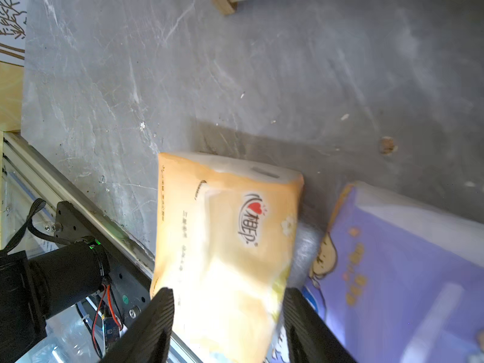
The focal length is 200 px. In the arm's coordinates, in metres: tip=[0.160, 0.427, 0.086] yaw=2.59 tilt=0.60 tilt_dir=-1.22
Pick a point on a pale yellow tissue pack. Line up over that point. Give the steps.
Pale yellow tissue pack: at (228, 221)
Where the gripper would land: (246, 274)
Error right in the picture ~ -0.012 m
Error up in the picture ~ 0.027 m
Picture right, in the arm's axes = (cos(yaw), sin(yaw)) = (cos(2.59), sin(2.59)) = (-0.852, 0.524)
Picture up, in the arm's axes = (-sin(yaw), cos(yaw)) = (-0.524, -0.852)
Move = error right * picture right + error up * picture up = -0.012 * (-0.852, 0.524) + 0.027 * (-0.524, -0.852) = (-0.004, -0.029) m
Goal = tip + move = (0.160, 0.427) + (-0.004, -0.029) = (0.156, 0.398) m
Distance to move = sqrt((-0.004)**2 + (-0.029)**2) = 0.029 m
Already lined up (within 0.02 m)? 0.029 >= 0.02, so no
